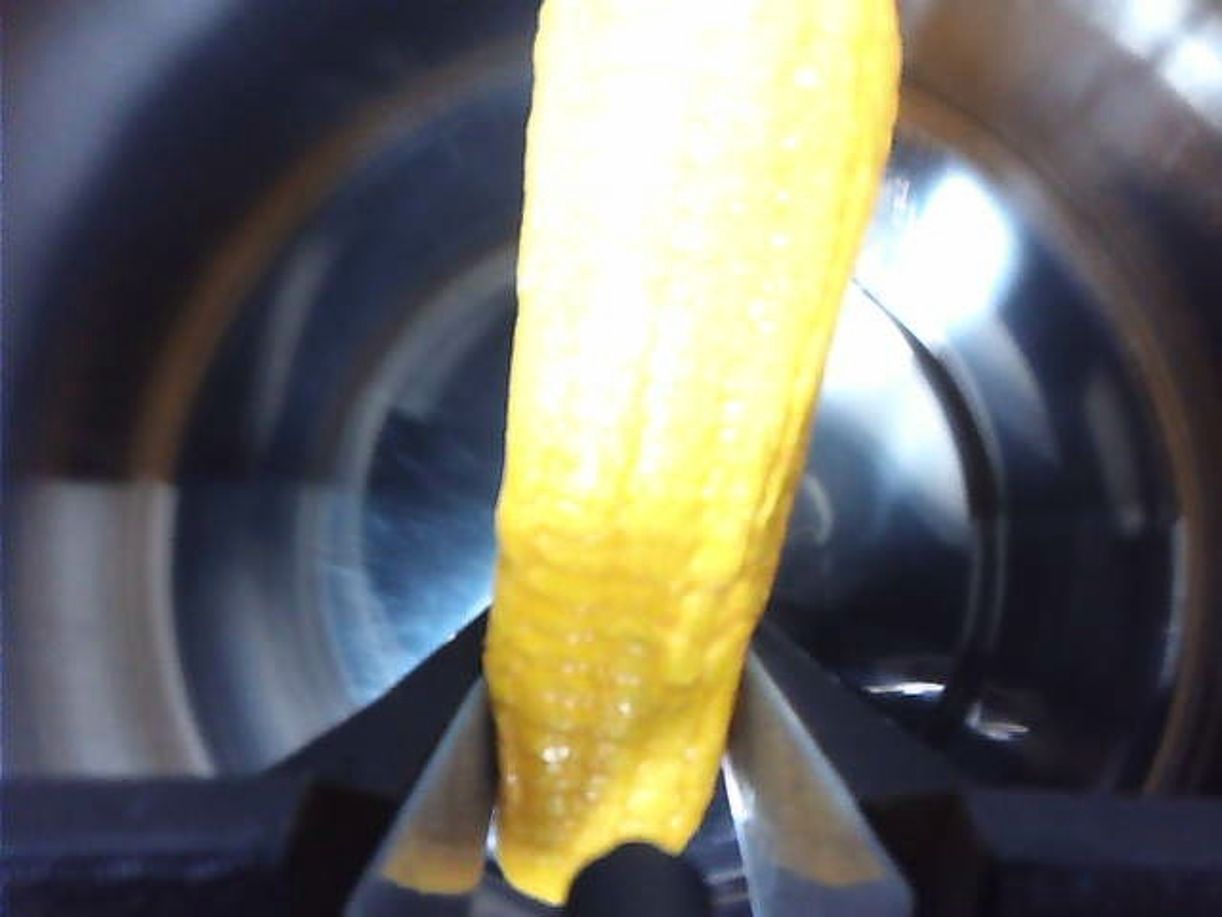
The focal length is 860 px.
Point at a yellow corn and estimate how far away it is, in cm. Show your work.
Location: (688, 404)
Endpoints: (507, 435), (802, 459)
Size in pixels = sqrt((802 - 507)^2 + (459 - 435)^2) = 296 px
Real size: about 3.7 cm
Depth = focal length * real size / size in pixels = 860 * 3.7 / 296 = 10.8 cm
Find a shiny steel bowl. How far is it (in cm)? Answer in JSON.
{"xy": [287, 497], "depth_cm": 18.3}
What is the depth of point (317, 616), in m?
0.19
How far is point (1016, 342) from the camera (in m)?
0.15
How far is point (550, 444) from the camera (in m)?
0.10
